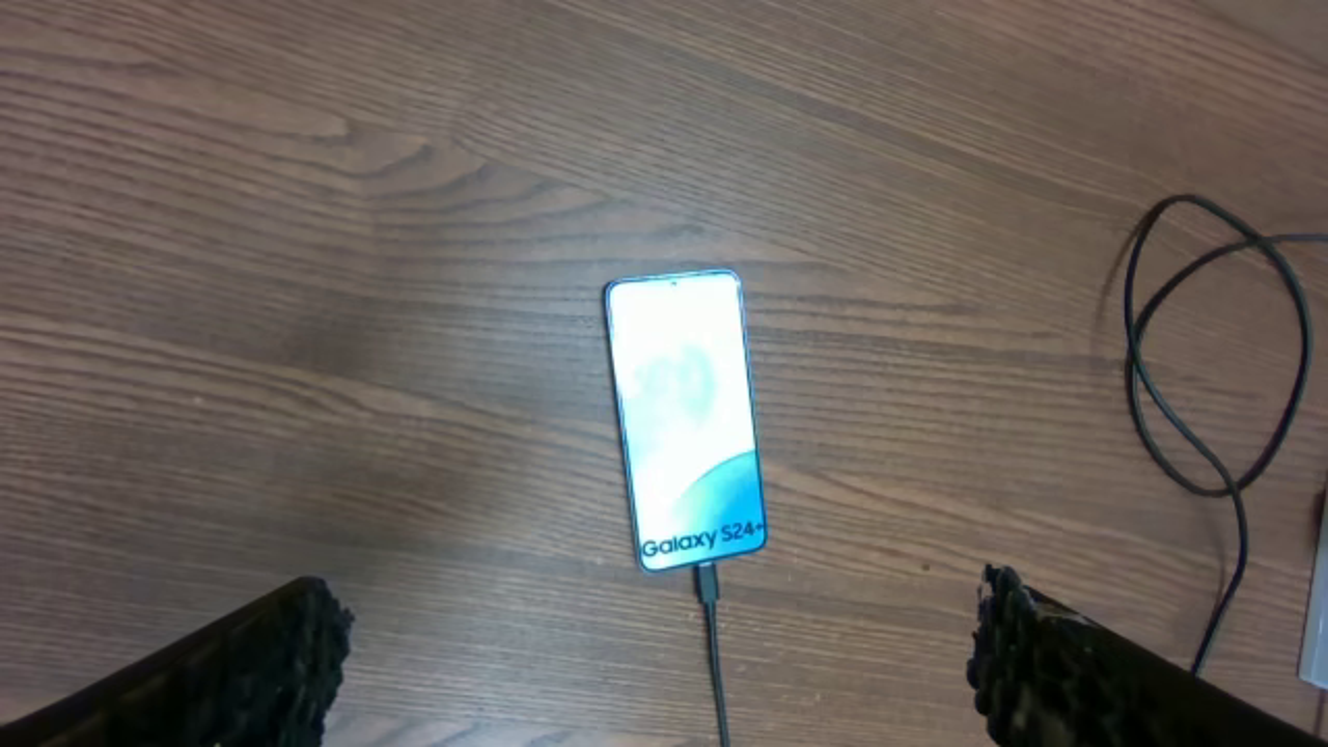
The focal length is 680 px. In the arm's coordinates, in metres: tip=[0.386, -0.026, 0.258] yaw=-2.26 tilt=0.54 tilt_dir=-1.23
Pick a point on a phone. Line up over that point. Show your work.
Phone: at (675, 312)
Going straight down, the gripper lands at: (511, 436)
Offset right in the picture ≈ 0.083 m
Offset up in the picture ≈ 0.066 m
Picture right, in the arm's axes = (cos(yaw), sin(yaw)) = (cos(-2.26), sin(-2.26)) = (-0.636, -0.772)
Picture up, in the arm's axes = (-sin(yaw), cos(yaw)) = (0.772, -0.636)
Move = offset right × picture right + offset up × picture up = 0.083 × (-0.636, -0.772) + 0.066 × (0.772, -0.636) = (-0.002, -0.106) m
Goal = tip + move = (0.386, -0.026) + (-0.002, -0.106) = (0.384, -0.132) m
Length of the move = √((-0.002)² + (-0.106)²) = 0.106 m
Lined up before moving (within 0.02 m)? 0.106 ≥ 0.02, so no
